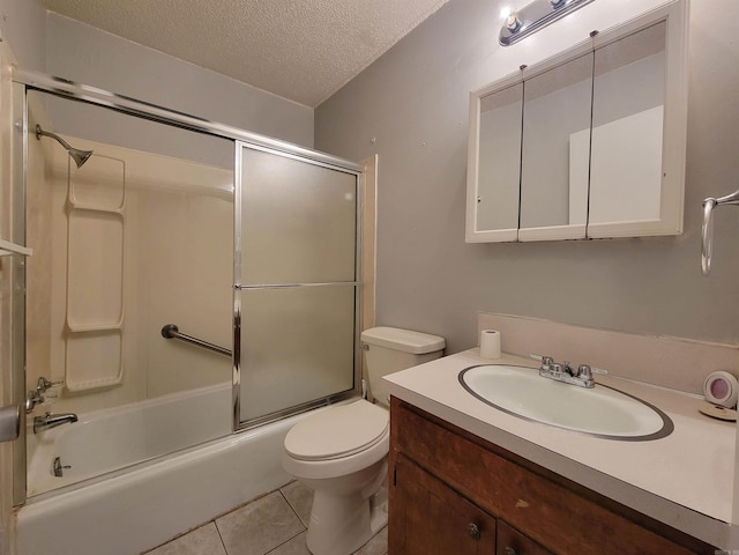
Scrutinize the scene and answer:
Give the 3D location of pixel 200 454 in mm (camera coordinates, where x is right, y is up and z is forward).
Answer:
(-779, -816, 1363)

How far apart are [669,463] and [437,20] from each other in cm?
188

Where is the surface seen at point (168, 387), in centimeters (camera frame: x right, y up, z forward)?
(-130, -71, 191)

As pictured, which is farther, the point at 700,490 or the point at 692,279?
the point at 692,279

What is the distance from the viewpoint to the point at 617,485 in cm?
50

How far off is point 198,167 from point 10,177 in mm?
1058

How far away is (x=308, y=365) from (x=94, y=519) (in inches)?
41.7

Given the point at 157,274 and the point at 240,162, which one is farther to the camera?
the point at 157,274

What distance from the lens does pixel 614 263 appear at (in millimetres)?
955

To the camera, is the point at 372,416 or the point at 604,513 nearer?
the point at 604,513

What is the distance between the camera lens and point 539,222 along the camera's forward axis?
1.09 meters

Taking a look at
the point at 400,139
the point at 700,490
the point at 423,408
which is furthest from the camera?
the point at 400,139

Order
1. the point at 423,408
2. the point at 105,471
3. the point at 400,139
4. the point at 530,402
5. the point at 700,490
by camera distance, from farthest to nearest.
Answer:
the point at 400,139
the point at 105,471
the point at 530,402
the point at 423,408
the point at 700,490

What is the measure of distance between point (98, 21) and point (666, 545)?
2826 mm

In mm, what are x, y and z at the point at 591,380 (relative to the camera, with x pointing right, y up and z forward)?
(667, -310, 889)

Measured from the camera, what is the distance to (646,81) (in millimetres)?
874

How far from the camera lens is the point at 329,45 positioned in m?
1.73

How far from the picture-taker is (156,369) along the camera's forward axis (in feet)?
6.18

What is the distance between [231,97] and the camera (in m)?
2.07

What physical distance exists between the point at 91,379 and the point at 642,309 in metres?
2.54

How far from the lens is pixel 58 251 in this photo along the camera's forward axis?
60.8 inches

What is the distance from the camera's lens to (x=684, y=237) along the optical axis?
2.75ft

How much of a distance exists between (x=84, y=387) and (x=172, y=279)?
72cm
